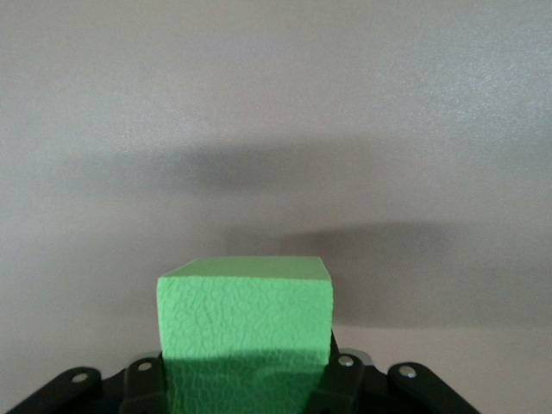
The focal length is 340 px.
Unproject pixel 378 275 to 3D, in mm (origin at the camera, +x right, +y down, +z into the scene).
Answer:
(61, 41, 204)

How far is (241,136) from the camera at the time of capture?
0.205 metres

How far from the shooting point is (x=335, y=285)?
212 millimetres

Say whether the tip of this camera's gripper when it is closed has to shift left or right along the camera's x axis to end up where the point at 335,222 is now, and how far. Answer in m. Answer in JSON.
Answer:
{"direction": "right", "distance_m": 0.046}

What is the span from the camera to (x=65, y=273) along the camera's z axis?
10.34 inches

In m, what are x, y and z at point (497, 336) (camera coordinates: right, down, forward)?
(0.129, 0.076, 0.195)

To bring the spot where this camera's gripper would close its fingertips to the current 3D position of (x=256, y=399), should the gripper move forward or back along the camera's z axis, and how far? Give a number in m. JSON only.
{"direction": "back", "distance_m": 0.052}

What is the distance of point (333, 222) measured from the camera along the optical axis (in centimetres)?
20.3

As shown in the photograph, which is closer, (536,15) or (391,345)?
(536,15)

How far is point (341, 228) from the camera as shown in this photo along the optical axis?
0.665ft

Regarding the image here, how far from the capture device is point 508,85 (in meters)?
0.167

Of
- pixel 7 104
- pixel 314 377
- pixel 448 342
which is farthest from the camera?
pixel 7 104

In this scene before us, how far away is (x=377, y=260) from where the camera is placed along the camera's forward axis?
0.202m

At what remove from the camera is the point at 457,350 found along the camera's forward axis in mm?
202

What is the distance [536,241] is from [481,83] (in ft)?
0.295

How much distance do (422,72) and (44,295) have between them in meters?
0.320

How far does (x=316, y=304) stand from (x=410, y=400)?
0.037 meters

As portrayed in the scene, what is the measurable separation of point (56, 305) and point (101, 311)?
44 mm

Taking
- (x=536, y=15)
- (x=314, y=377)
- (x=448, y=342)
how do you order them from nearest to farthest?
(x=314, y=377) < (x=536, y=15) < (x=448, y=342)

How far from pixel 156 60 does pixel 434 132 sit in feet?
0.560

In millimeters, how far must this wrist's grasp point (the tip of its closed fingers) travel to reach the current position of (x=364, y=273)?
79

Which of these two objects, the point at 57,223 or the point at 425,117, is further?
the point at 57,223

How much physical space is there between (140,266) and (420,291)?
192 mm

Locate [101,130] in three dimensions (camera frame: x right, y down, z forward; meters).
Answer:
(-0.121, -0.053, 0.227)

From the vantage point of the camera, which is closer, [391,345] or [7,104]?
[391,345]

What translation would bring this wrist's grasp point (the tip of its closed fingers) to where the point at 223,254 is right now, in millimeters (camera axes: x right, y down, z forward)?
(-26, -29, 62)

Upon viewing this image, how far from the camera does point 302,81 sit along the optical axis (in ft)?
0.622
